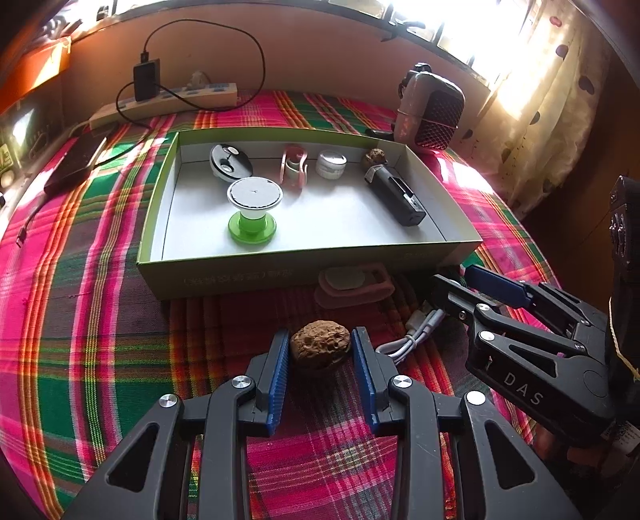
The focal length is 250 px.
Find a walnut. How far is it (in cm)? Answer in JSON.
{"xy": [320, 346], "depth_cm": 10.4}
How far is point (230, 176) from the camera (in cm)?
16.9
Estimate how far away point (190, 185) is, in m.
0.17
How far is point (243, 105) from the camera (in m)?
0.30
